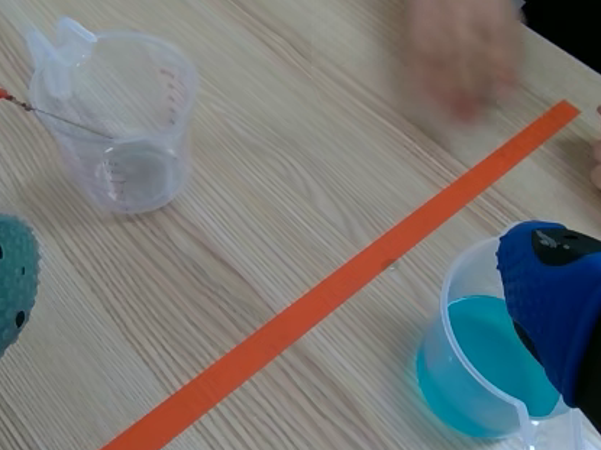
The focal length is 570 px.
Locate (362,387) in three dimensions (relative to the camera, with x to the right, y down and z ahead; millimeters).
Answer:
(36, 95, 330)

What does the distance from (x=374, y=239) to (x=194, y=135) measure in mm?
156

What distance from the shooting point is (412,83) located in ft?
1.601

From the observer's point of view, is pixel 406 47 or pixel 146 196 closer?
pixel 146 196

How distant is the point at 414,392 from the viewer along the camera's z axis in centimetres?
33.1

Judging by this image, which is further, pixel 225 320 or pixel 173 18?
pixel 173 18

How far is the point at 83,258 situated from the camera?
361 millimetres

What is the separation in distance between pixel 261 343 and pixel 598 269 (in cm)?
27.1

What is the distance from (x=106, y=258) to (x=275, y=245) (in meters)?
0.108

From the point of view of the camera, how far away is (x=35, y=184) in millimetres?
390

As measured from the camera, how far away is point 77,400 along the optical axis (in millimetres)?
311

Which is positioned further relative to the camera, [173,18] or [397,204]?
[173,18]

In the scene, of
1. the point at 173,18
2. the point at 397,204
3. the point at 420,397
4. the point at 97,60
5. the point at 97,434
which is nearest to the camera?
the point at 97,434

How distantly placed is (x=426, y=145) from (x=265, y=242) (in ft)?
0.517

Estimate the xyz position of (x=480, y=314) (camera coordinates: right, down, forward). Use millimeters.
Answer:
(107, 54, 335)

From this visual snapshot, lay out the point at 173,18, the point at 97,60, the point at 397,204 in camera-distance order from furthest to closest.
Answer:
the point at 173,18, the point at 397,204, the point at 97,60

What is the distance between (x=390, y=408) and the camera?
324 mm

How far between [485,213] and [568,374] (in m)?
0.336

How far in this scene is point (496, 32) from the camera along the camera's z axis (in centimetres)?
44.1

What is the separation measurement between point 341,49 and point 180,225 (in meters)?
0.229

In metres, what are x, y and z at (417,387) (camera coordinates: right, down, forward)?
(0.070, 0.096, 0.333)

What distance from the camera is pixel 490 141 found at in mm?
457

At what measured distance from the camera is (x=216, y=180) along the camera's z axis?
407 millimetres
